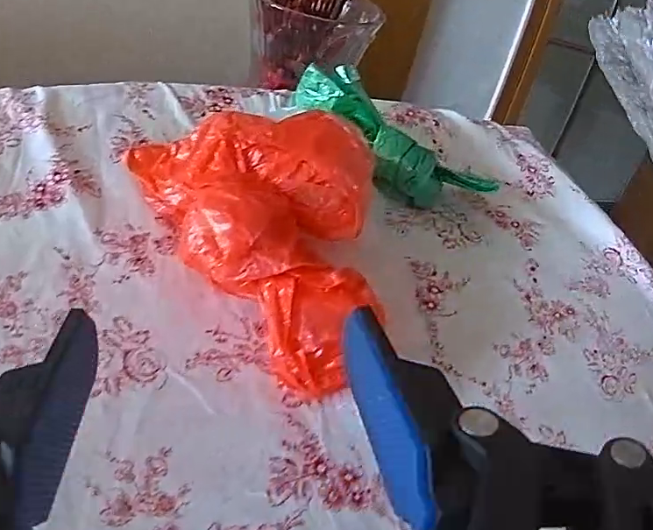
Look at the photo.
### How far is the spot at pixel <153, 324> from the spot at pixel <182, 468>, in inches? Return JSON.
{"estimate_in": 2.5}

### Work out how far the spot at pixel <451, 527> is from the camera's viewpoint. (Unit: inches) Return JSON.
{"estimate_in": 2.9}

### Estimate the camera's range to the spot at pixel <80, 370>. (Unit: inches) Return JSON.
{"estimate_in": 3.9}

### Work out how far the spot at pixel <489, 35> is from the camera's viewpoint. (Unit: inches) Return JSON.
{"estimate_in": 32.4}

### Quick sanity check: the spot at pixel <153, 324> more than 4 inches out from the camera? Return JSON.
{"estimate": true}

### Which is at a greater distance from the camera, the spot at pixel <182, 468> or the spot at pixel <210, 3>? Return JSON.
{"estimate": "spot at pixel <210, 3>"}

